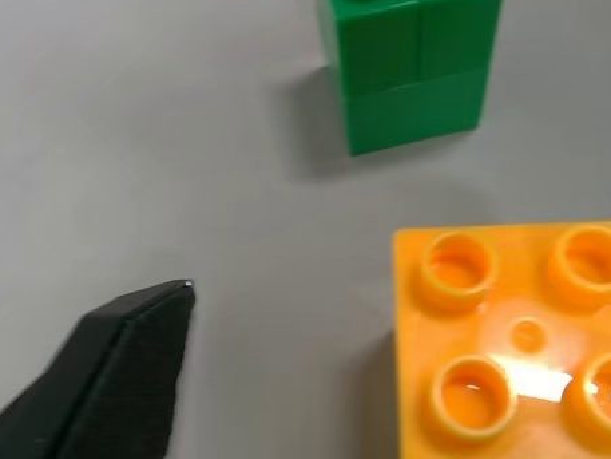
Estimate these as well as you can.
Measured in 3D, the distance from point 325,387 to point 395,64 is 0.061 m.
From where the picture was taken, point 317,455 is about 0.087 m away.
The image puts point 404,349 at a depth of 0.068 m.
